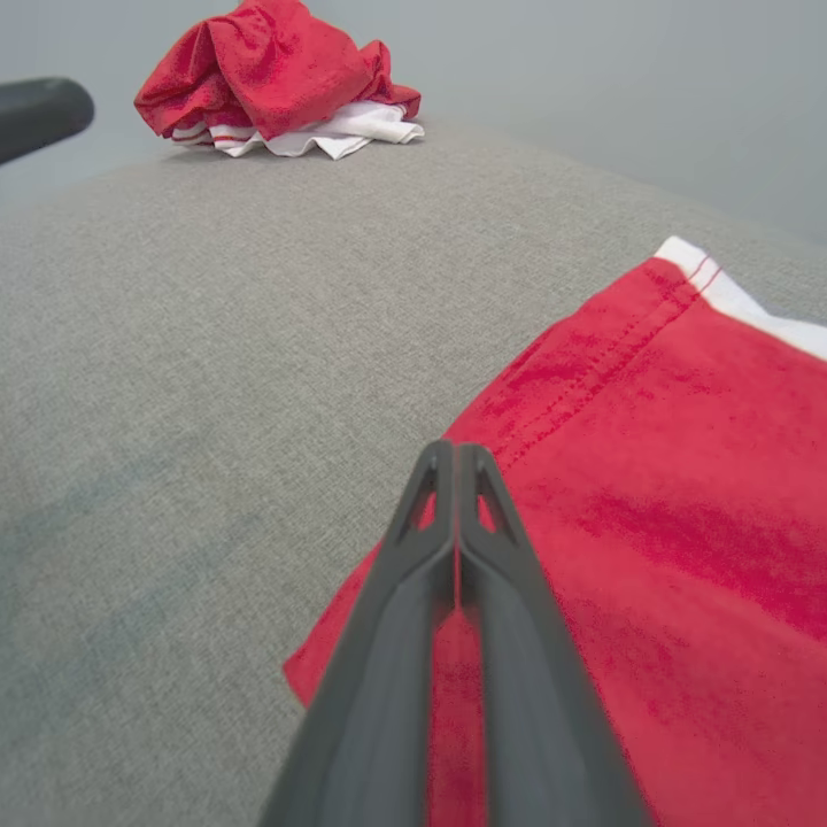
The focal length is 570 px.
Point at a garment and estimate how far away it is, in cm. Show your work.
Position in the image: (260, 72)
Endpoints: (154, 70), (389, 70)
Apparent size = 389 - 154 = 235 px
Physical size ~ 16.9 cm
Distance from the camera = focal length * physical size / apparent size = 570 * 16.9 / 235 = 41.0 cm
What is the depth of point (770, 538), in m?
0.11
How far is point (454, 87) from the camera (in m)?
0.80
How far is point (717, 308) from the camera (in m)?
0.15
